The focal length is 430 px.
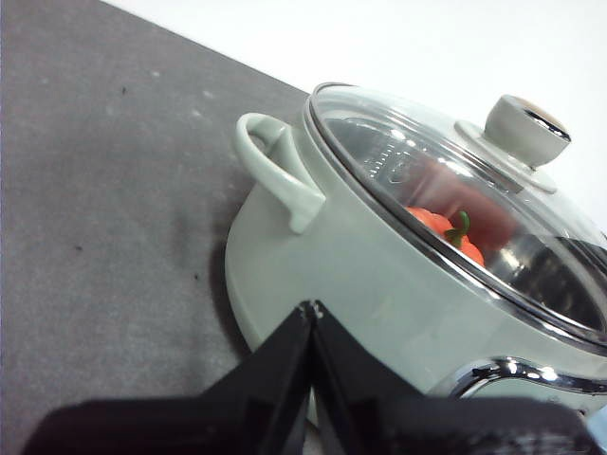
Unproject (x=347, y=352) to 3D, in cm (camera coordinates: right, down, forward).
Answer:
(0.8, 2.8, 9.6)

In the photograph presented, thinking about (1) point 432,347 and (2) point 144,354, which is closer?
(1) point 432,347

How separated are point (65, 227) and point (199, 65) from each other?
1.329 feet

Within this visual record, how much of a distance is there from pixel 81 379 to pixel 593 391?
9.40 inches

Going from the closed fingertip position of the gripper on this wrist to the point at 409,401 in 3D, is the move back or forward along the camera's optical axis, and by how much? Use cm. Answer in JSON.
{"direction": "back", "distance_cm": 7.6}

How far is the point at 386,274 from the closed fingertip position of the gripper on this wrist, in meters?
0.063

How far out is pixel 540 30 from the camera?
790mm

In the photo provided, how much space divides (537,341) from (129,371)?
0.193 m

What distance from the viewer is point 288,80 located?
762 mm

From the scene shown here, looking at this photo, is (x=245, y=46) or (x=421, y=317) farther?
(x=245, y=46)

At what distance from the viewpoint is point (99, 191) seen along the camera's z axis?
0.312 metres

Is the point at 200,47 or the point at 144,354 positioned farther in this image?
the point at 200,47

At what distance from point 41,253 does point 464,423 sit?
262 millimetres

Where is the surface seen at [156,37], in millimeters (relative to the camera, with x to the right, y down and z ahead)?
(-218, -269, 610)

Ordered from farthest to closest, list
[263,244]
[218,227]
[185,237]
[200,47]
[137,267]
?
[200,47]
[218,227]
[185,237]
[137,267]
[263,244]

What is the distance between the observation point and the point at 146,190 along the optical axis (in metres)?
0.340

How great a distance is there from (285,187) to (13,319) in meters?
0.150

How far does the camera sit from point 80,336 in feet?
0.733

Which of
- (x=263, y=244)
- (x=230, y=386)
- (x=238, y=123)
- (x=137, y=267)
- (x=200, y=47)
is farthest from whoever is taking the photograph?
(x=200, y=47)

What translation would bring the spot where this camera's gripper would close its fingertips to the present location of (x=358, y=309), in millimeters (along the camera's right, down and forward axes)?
(22, 10, 62)

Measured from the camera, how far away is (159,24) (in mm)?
661

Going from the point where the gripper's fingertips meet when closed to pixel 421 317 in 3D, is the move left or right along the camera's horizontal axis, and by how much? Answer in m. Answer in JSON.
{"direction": "right", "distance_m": 0.047}

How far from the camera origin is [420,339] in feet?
0.612

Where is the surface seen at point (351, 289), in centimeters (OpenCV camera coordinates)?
(1.8, 2.8, 19.6)

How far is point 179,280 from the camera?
286 mm

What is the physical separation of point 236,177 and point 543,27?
27.35 inches

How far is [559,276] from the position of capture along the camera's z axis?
0.969 feet
